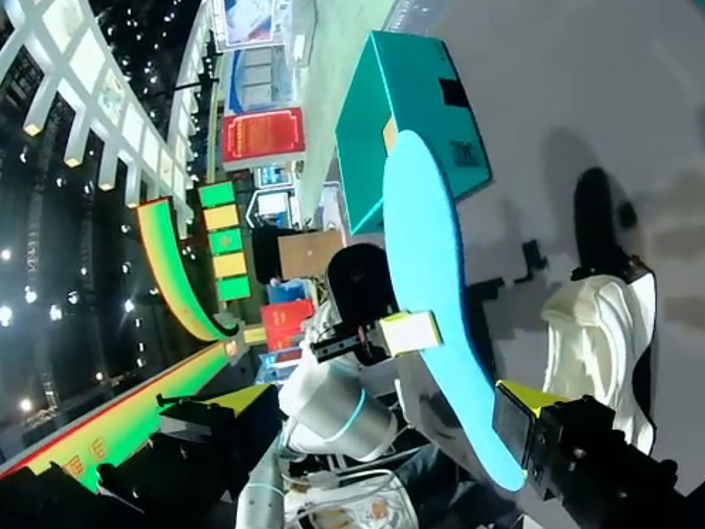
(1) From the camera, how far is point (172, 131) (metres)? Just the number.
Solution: 6.738
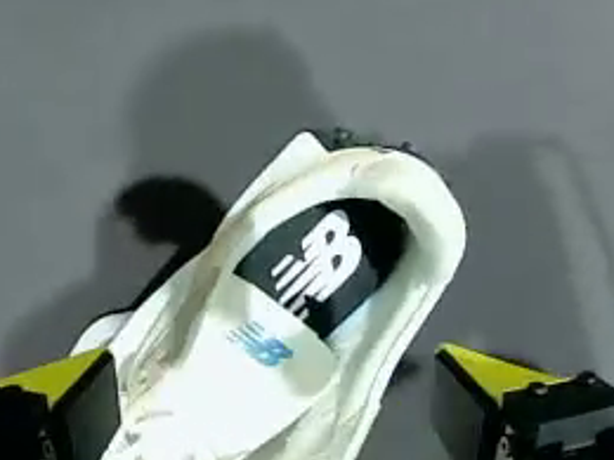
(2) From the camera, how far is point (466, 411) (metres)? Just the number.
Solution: 0.097
